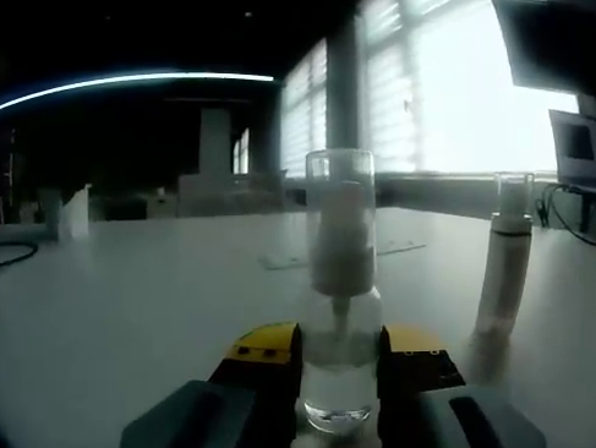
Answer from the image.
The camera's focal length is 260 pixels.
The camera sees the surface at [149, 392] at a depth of 11 cm.
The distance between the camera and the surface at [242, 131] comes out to 480 cm.
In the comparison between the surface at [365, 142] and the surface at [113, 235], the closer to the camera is the surface at [113, 235].
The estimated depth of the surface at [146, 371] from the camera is 13 cm.
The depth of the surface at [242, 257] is 41 cm.
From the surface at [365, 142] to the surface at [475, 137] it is 110 cm.
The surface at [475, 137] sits 113 cm from the camera.
